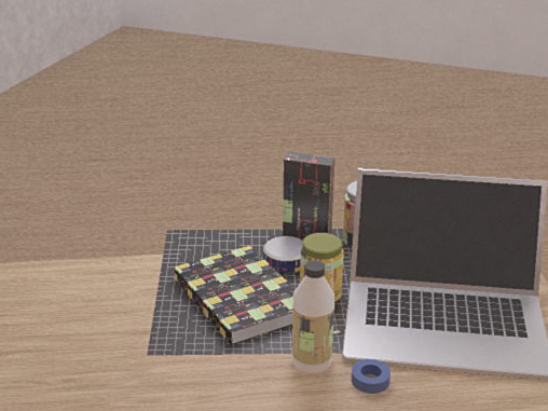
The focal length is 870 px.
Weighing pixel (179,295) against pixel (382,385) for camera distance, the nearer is pixel (382,385).
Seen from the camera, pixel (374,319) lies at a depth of 146 cm.
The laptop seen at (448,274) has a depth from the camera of 154 cm.
